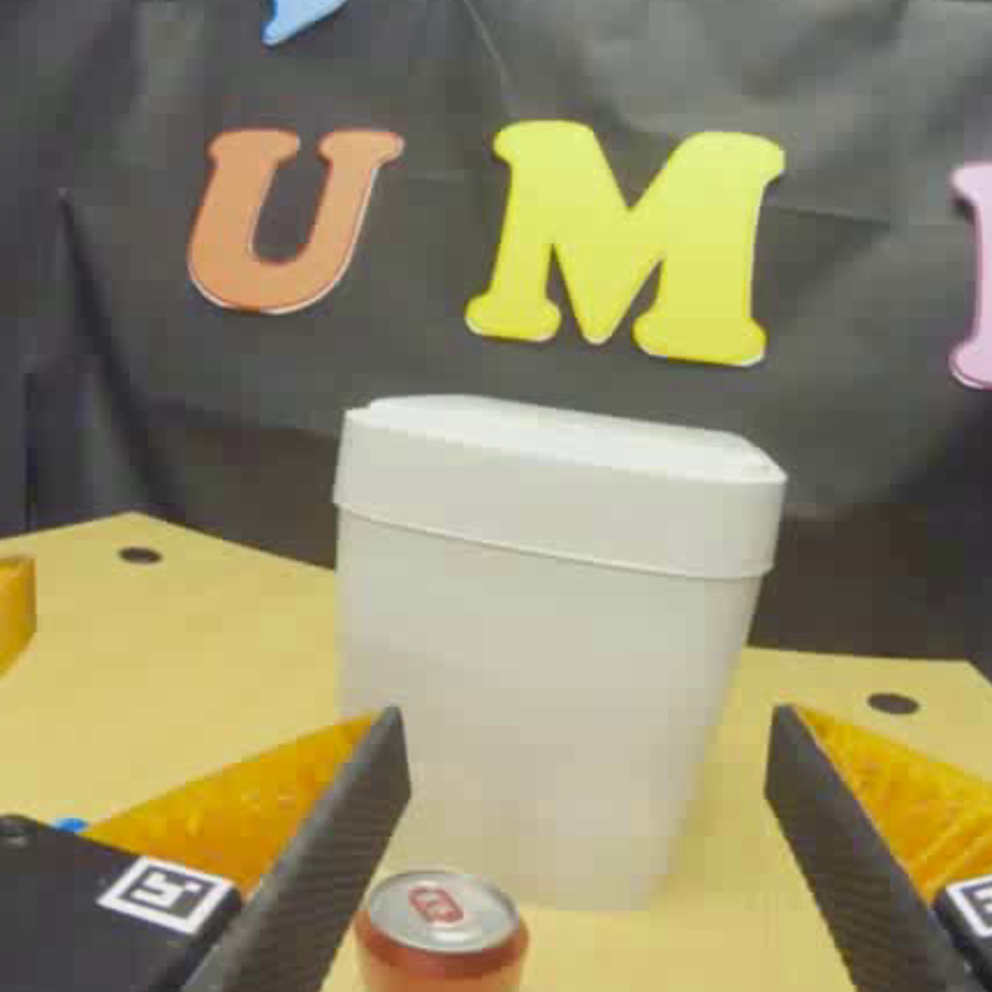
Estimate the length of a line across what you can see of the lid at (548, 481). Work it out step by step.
True size ≈ 19.2 cm
Edge pixels: (341, 452), (777, 514)
Size in the image = √((777 - 341)² + (514 - 452)²) = 440 px
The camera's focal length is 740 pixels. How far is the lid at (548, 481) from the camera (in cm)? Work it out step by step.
Distance from the camera = focal length × true size / size in the image = 740 × 19.2 / 440 = 32.3 cm
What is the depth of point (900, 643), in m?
0.786
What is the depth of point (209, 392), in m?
0.899
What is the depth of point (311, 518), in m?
0.888
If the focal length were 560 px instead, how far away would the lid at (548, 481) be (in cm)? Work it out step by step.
Distance from the camera = focal length × true size / size in the image = 560 × 19.2 / 440 = 24.4 cm
